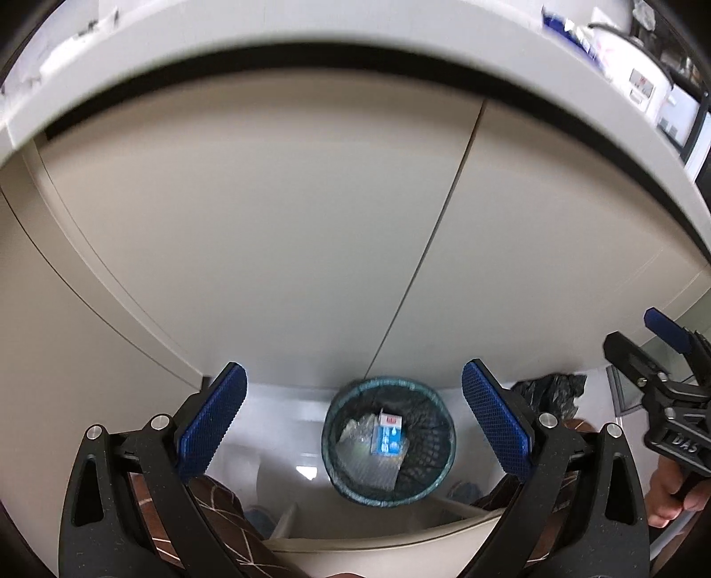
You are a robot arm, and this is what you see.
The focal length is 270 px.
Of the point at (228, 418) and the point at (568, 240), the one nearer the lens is the point at (228, 418).
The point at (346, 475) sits 50.5 centimetres from the camera.
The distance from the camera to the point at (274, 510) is 55.5 centimetres.
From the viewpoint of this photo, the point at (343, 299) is 31.0 centimetres away.
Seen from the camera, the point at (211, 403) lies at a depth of 7.8 centimetres.
